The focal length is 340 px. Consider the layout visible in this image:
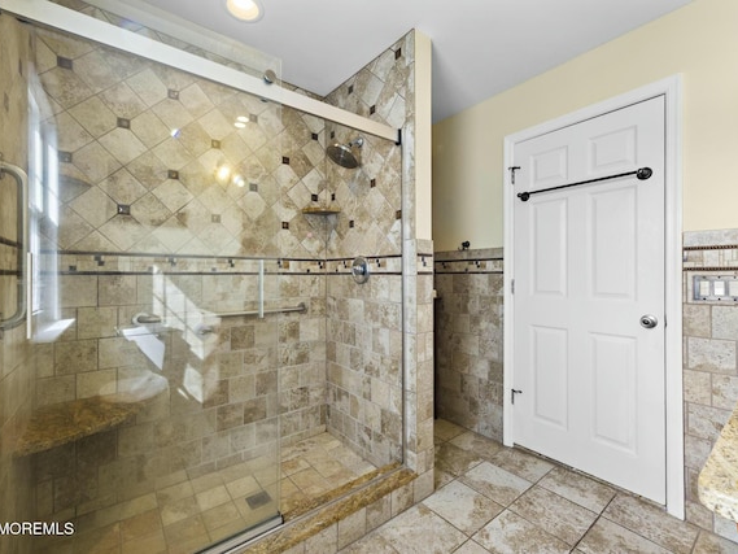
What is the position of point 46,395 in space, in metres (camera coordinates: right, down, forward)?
(-1.30, 0.47, 1.31)

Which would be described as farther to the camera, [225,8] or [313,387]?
[313,387]

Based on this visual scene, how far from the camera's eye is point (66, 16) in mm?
1053

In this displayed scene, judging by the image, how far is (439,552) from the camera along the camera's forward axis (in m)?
1.43

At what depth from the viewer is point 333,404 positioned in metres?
2.36

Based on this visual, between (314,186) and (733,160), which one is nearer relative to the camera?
(733,160)

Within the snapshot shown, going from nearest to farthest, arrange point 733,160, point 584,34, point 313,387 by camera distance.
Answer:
point 733,160 < point 584,34 < point 313,387

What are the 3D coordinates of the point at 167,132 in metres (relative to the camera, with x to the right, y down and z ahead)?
(-0.99, -0.71, 1.62)

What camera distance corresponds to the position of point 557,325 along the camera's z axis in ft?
6.78

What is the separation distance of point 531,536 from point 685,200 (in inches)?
66.6

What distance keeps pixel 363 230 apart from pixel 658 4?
175 cm

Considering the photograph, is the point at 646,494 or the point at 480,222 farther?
the point at 480,222

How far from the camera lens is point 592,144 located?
6.28 ft

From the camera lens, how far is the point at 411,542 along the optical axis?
1476mm

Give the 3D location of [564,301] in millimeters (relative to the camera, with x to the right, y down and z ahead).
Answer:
(1155, 144, 2030)

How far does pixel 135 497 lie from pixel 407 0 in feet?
8.21

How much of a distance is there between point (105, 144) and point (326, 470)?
6.62 feet

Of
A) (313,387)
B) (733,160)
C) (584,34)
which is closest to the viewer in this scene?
(733,160)

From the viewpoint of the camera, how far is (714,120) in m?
1.55

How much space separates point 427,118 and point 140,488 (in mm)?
2238

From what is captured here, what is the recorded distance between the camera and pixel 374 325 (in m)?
2.03

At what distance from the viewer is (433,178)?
8.92ft

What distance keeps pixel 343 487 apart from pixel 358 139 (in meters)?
1.88
